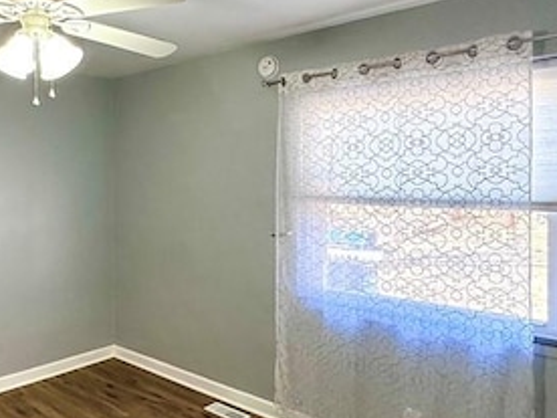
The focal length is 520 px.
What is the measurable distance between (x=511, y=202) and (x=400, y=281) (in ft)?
2.10

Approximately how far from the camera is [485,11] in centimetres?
276

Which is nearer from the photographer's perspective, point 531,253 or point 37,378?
point 531,253

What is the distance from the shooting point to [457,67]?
2775mm

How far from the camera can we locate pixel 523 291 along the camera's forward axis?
271cm

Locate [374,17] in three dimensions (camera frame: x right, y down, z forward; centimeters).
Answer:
(47, -105, 302)

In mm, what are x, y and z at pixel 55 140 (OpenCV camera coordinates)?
(-1746, -537, 3745)

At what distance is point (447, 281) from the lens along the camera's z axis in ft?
9.44

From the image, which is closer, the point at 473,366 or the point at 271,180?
the point at 473,366

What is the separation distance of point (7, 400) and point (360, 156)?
9.19 ft

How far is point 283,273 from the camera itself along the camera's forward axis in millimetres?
3364

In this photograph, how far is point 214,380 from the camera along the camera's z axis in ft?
12.3

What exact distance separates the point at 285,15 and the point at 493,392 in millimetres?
2106

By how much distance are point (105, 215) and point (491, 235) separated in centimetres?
282

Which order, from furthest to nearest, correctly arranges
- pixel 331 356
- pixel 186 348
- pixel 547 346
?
pixel 186 348, pixel 331 356, pixel 547 346

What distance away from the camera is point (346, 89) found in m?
3.09

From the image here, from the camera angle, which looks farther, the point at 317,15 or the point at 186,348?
the point at 186,348

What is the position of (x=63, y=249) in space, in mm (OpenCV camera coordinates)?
(-1720, 326, 3873)

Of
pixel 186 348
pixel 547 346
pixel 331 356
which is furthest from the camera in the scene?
pixel 186 348

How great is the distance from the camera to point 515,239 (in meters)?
2.72

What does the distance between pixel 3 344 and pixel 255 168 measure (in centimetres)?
221

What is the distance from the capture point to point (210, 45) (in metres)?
3.43

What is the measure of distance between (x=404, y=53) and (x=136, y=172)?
2201 mm
